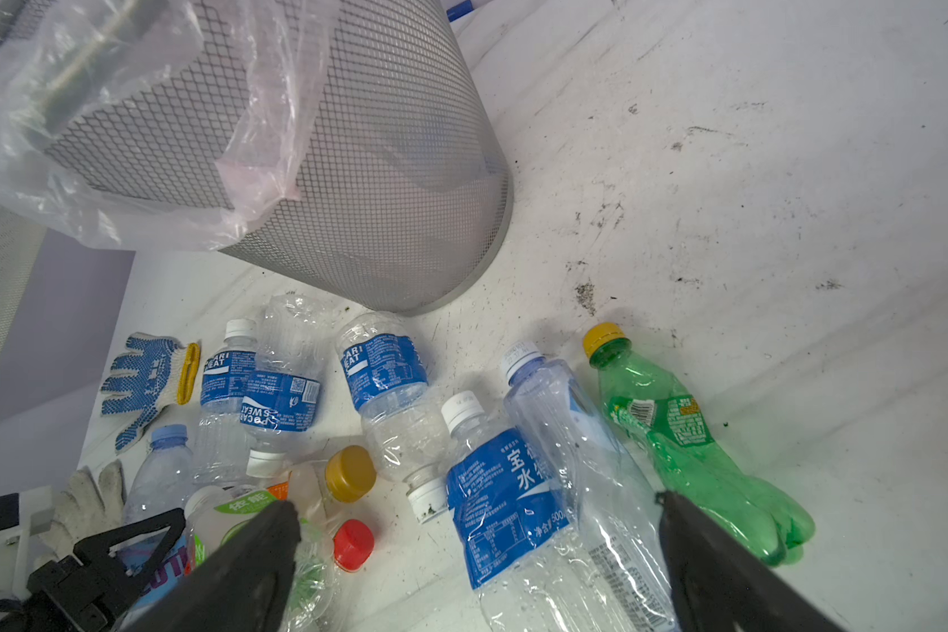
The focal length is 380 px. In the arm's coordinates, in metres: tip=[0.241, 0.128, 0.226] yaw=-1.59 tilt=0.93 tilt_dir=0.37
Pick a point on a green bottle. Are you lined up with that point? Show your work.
Green bottle: pixel (650, 405)
Going straight down, the gripper lands at: (590, 479)
Gap right in the picture ≈ 0.039 m
Gap up in the picture ≈ 0.040 m
Picture right, in the arm's axes = (cos(yaw), sin(yaw)) = (cos(-1.59), sin(-1.59)) = (-0.019, -1.000)
Picture up, in the arm's axes = (-sin(yaw), cos(yaw)) = (1.000, -0.019)
Move = gap right × picture right + gap up × picture up = 0.039 × (-0.019, -1.000) + 0.040 × (1.000, -0.019) = (0.039, -0.040) m
New position = tip + move = (0.241, 0.128) + (0.039, -0.040) = (0.280, 0.088) m
Distance to move = √(0.039² + (-0.040)²) = 0.056 m
Lined up (within 0.02 m)? 0.056 ≥ 0.02, so no
